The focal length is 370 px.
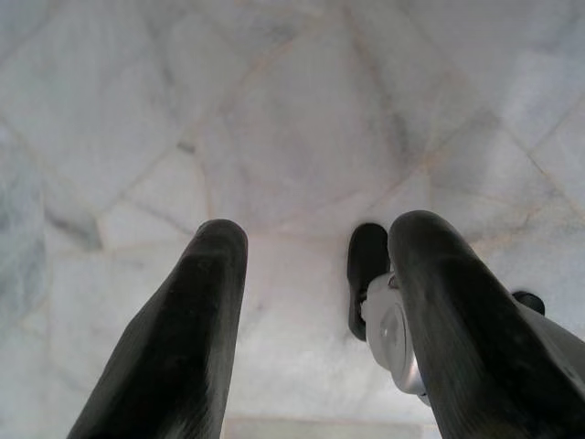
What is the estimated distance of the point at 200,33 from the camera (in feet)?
2.106

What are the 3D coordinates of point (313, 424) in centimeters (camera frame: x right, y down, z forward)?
(2.9, 35.7, 64.7)

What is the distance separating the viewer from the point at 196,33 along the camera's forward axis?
64.2 cm

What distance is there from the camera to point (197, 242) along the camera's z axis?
3.55 inches

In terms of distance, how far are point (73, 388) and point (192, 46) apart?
650 millimetres

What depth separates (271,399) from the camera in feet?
2.131

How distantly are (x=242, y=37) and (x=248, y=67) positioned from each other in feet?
0.176

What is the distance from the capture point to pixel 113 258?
658 millimetres

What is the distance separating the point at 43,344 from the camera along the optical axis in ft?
2.188

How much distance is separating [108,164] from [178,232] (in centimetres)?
17.6

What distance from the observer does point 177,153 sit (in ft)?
2.124

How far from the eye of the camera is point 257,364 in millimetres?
649

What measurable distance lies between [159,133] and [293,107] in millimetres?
240

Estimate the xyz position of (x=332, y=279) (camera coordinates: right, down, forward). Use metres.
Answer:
(0.061, 0.101, 0.641)

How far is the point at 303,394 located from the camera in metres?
0.647

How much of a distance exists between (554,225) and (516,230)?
0.064 metres

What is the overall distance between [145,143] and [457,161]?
1.779 feet

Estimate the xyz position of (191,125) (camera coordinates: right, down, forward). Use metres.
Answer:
(-0.185, -0.167, 0.645)
